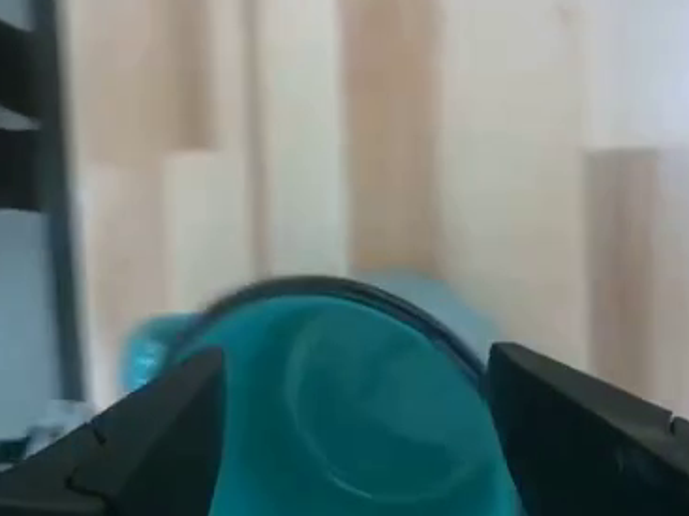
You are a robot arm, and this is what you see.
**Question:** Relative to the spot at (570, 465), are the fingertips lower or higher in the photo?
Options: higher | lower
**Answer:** higher

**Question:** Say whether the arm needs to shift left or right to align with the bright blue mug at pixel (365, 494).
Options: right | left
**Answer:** right

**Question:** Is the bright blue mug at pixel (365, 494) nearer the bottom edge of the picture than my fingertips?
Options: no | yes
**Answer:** yes

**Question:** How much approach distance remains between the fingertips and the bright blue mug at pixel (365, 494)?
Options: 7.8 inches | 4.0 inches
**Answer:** 4.0 inches

